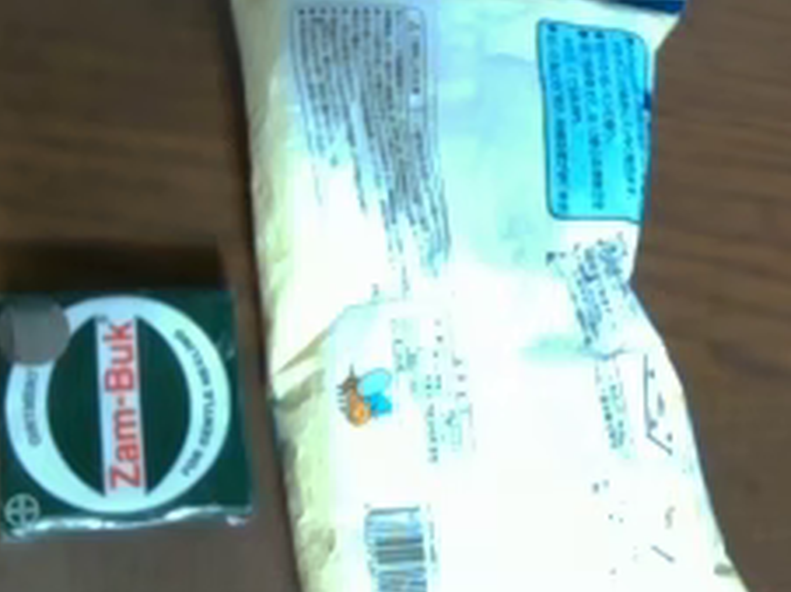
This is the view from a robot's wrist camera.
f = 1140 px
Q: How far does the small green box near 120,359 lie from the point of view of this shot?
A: 0.295 meters.
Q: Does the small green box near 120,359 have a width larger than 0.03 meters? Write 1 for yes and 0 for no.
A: 1
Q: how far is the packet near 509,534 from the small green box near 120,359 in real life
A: 0.111 meters.
